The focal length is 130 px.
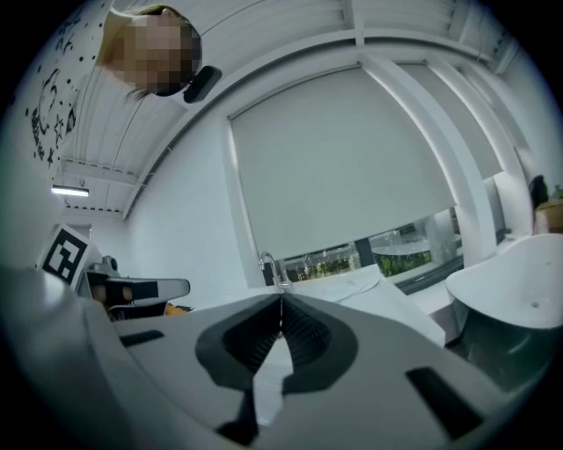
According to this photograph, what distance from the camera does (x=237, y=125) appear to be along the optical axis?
1124 mm

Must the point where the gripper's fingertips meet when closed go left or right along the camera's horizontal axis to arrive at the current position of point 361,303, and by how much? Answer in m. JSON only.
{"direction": "right", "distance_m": 0.279}

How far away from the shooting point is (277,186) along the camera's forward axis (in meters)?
0.946

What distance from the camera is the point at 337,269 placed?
103.4 cm

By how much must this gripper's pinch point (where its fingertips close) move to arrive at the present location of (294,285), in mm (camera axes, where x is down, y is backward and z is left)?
(270, -583, -67)

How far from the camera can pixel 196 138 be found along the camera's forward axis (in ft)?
3.636

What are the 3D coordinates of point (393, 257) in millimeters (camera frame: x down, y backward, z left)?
(334, -1144, -1168)

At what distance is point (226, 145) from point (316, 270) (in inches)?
53.81

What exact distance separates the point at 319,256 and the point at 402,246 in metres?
0.806

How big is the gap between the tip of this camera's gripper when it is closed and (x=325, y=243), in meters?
0.764

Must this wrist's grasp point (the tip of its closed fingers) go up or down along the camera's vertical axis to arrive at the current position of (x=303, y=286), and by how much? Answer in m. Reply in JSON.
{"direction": "down", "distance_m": 0.265}

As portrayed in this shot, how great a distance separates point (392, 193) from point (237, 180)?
3.762 ft

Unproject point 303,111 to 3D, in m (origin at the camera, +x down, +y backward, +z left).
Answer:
(-0.965, -0.893, -0.165)

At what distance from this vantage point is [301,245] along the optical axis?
871 millimetres

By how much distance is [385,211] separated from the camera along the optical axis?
0.693m

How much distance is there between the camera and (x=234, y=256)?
85.0 cm

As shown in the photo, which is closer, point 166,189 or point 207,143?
point 207,143

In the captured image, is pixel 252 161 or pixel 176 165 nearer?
pixel 252 161

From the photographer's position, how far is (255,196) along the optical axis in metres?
1.008

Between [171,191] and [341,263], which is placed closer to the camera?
[341,263]

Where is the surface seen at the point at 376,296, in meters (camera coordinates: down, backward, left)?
(0.248, -0.377, -0.330)

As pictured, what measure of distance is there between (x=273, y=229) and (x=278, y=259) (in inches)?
8.57

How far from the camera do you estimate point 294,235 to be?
35.07 inches

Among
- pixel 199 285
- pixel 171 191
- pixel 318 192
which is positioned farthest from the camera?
pixel 171 191

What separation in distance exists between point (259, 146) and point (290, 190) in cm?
50.7

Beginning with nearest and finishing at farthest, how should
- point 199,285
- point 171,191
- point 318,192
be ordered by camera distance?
point 318,192
point 199,285
point 171,191

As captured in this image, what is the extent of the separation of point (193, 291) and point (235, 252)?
0.695m
